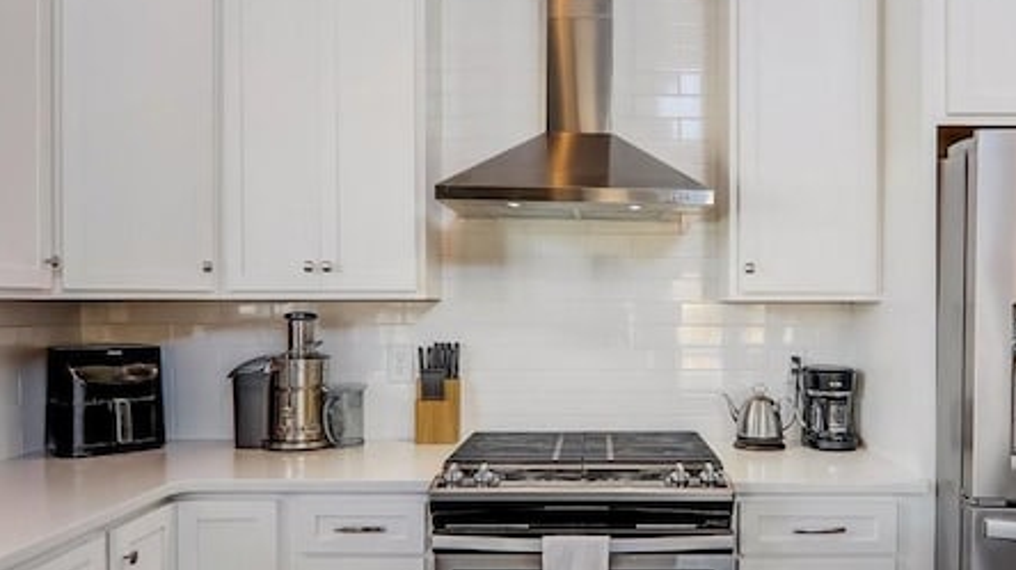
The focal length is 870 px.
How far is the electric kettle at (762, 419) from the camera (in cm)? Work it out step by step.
Opposite edges: (730, 419), (792, 419)
True size across the line of sight ≈ 20.4 cm
Size in pixels = 792 - 730 = 62 px
Depth = focal length × true size / size in pixels = 870 × 20.4 / 62 = 286.3 cm
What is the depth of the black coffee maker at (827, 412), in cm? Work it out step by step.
Opposite edges: (826, 364), (826, 451)
True size across the line of sight ≈ 27.9 cm
Size in pixels = 451 - 364 = 87 px
Depth = focal length × true size / size in pixels = 870 × 27.9 / 87 = 279.0 cm
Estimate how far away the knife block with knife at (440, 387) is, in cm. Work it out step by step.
Opposite edges: (437, 341), (437, 445)
True size across the line of sight ≈ 34.3 cm
Size in pixels = 445 - 341 = 104 px
Depth = focal length × true size / size in pixels = 870 × 34.3 / 104 = 286.9 cm
